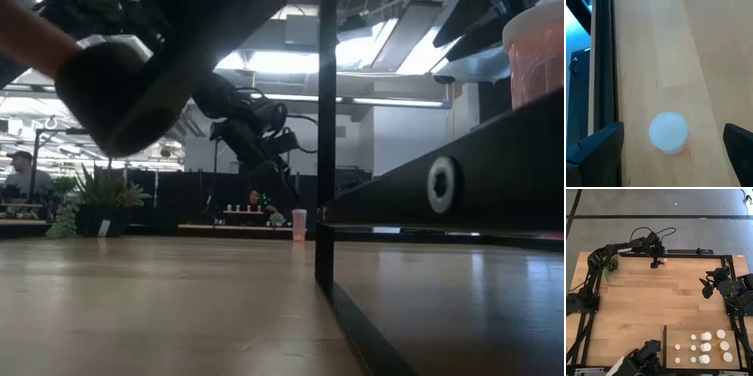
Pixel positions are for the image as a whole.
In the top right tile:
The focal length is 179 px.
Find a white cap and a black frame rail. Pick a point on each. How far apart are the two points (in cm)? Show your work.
White cap: pixel (669, 131), depth ~ 11.7 cm
Black frame rail: pixel (603, 82), depth ~ 19.4 cm
Difference across the image ~ 7.9 cm
Depth difference = 19.4 - 11.7 = 7.7 cm
Total distance = sqrt(difference across the image**2 + depth difference**2) = sqrt(7.9**2 + 7.7**2) = 11.0 cm
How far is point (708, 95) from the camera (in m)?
0.185
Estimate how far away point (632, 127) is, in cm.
18.6
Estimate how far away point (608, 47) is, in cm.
21.7
